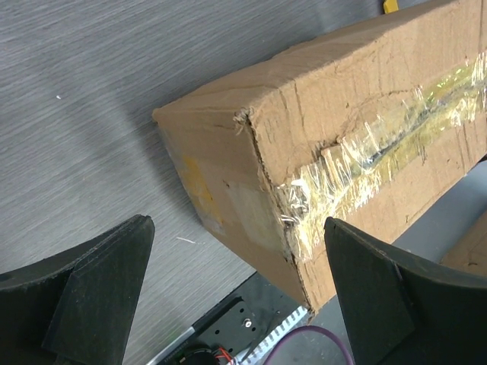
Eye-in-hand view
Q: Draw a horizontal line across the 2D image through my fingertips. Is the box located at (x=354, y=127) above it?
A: Yes.
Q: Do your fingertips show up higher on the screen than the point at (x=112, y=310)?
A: Yes.
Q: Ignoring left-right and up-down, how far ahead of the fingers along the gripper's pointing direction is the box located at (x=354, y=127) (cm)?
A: 6.8 cm along the approach axis.
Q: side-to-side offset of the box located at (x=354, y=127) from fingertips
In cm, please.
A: Approximately 7.4 cm to the right.
